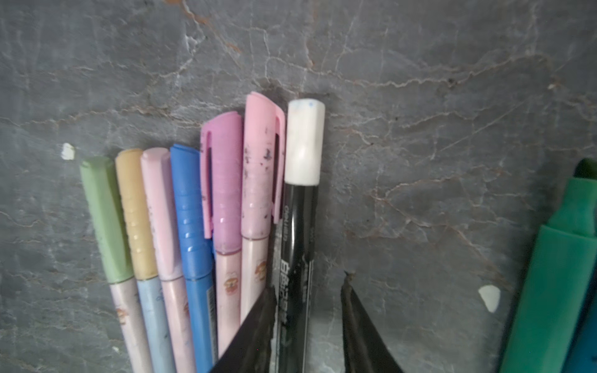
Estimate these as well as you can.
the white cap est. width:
1.5 centimeters
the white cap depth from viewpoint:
8.3 centimeters
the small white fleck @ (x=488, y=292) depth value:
9.6 centimeters
